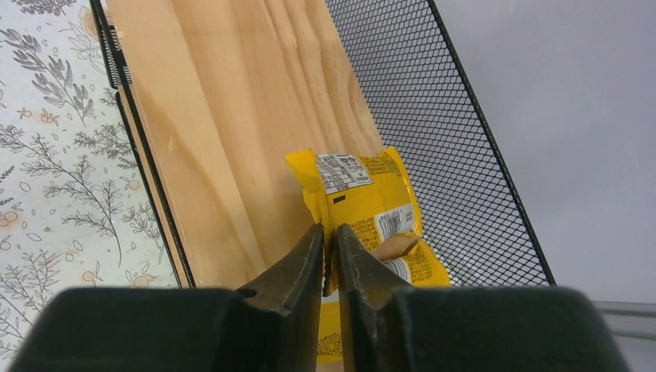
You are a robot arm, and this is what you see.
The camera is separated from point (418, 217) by 216 mm.
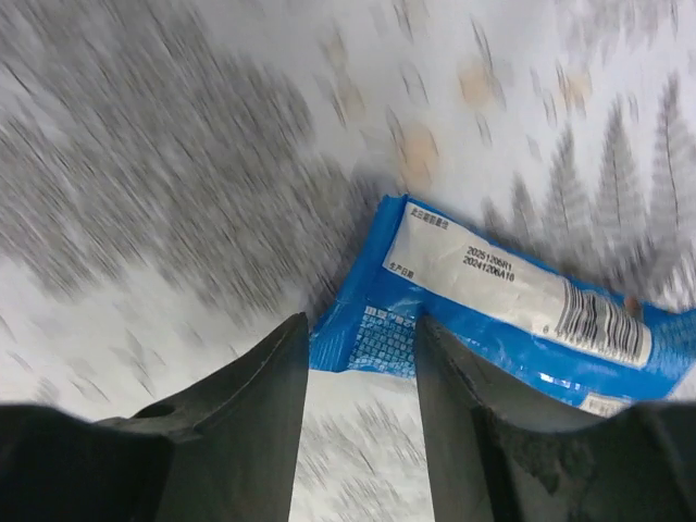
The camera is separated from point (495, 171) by 144 mm.
